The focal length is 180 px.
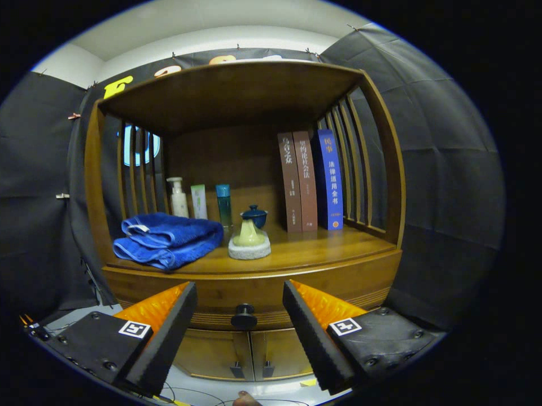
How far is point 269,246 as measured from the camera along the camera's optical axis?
0.306 m

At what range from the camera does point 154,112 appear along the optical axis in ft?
1.081

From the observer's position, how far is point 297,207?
0.429 meters

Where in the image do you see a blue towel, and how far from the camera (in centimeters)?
[168,239], 26.7 centimeters

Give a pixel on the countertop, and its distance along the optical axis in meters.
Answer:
[326, 245], 0.324 meters

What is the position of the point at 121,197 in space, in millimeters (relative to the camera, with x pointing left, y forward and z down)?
(323, 307, -18)

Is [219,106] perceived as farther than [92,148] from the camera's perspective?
Yes

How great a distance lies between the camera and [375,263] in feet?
0.809

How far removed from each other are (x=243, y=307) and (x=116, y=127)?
128.4cm

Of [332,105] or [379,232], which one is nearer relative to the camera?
[379,232]

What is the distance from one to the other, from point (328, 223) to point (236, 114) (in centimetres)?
40.8

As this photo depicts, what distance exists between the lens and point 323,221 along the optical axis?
445mm

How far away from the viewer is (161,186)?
1.656 ft

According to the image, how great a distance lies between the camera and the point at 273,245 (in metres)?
0.351

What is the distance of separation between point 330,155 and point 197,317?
465 mm

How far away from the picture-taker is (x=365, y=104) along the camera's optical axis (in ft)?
2.623

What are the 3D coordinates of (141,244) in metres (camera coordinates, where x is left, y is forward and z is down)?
(0.219, 0.254, 0.082)

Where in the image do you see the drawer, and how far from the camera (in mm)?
(258, 292), 236 mm

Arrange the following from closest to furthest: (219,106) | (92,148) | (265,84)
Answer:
(92,148), (265,84), (219,106)

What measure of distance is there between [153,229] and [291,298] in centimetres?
29.4
